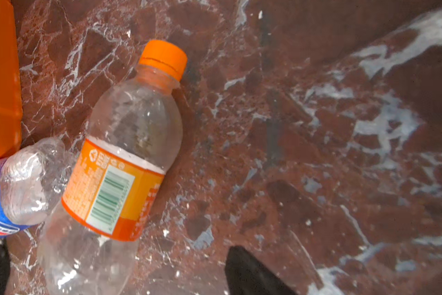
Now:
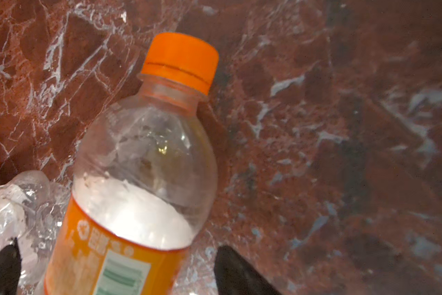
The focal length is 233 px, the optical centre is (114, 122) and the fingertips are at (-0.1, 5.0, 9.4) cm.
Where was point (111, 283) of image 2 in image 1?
[108, 187]
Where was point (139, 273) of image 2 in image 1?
[127, 181]
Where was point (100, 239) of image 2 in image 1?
[104, 159]
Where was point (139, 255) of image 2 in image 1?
[127, 169]
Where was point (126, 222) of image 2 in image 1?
[121, 152]
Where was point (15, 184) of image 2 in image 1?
[40, 143]
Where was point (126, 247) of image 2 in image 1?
[120, 163]
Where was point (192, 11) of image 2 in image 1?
[176, 32]
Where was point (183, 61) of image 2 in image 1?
[164, 57]
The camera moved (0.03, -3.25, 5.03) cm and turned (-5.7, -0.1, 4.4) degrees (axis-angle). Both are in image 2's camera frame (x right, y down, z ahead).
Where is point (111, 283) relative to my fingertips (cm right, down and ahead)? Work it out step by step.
Same point in image 1: (108, 187)
Lens distortion: small
With the camera's turn undone = (108, 187) rotated by (5.7, 0.1, -4.4) degrees = (113, 163)
Parallax in y = 163 - 283 = -120 px
Pixels from centre = 163 - 122 = 41 px
Depth = (focal length * move down - pixels from centre * move ahead) / parallax = (233 * (-3.25) - 41 * 5.03) / (-120) = (-757.25 - 206.23) / (-120) = -963.48 / (-120) = 8.0 cm
Right of the camera: about -0.1 cm
Down from the camera: about 5.2 cm
From the fingertips = (right, down, depth) - fingertips = (-0.1, 5.2, 8.0) - (-0.1, 5.0, 9.4) = (0.0, 0.2, -1.4) cm
Would closing now pinch that exact spot? yes
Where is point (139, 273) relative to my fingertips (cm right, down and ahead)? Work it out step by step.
Same point in image 1: (127, 181)
Lens distortion: small
With the camera's turn undone = (127, 181) rotated by (5.7, 0.1, -4.4) degrees = (131, 156)
Parallax in y = 156 - 273 = -117 px
Pixels from centre = 156 - 122 = 34 px
Depth = (focal length * move down - pixels from centre * move ahead) / parallax = (233 * (-3.25) - 34 * 5.03) / (-117) = (-757.25 - 171.02) / (-117) = -928.27 / (-117) = 7.9 cm
Right of the camera: about 0.8 cm
Down from the camera: about 4.8 cm
From the fingertips = (right, down, depth) - fingertips = (0.8, 4.8, 7.9) - (-0.1, 5.0, 9.4) = (0.9, -0.2, -1.5) cm
Would closing now pinch that exact spot? yes
